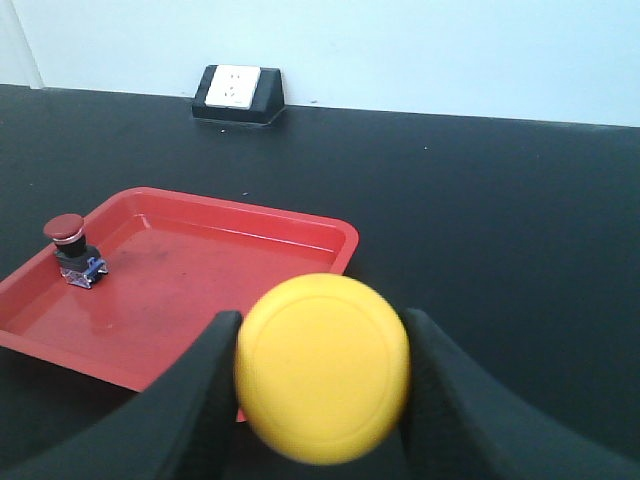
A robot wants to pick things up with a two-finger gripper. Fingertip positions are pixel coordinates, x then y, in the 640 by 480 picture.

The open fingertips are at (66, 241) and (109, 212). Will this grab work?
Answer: No

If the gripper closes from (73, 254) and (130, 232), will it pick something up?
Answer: No

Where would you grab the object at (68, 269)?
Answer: [[42, 256], [101, 235]]

